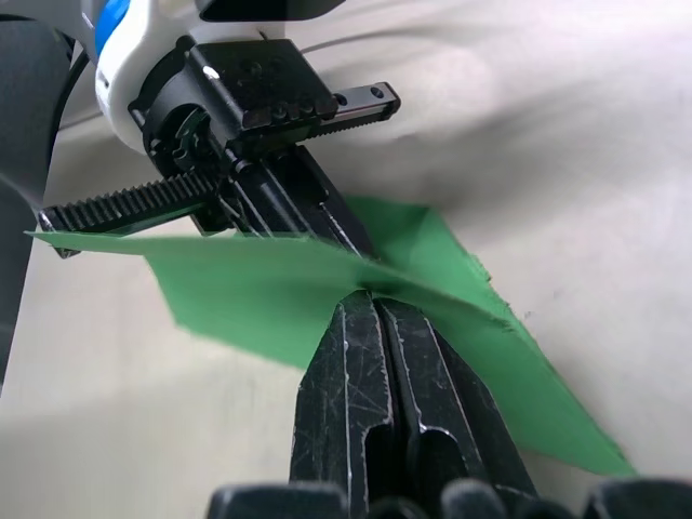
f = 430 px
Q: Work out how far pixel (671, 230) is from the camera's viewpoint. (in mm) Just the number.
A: 129
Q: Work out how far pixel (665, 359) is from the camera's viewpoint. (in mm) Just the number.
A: 110
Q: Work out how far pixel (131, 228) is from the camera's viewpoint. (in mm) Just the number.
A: 114
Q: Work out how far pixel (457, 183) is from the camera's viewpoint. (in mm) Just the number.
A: 162
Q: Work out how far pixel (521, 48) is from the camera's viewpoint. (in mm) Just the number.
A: 191
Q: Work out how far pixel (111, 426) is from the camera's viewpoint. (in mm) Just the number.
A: 138
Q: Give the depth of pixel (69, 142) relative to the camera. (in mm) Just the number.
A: 243
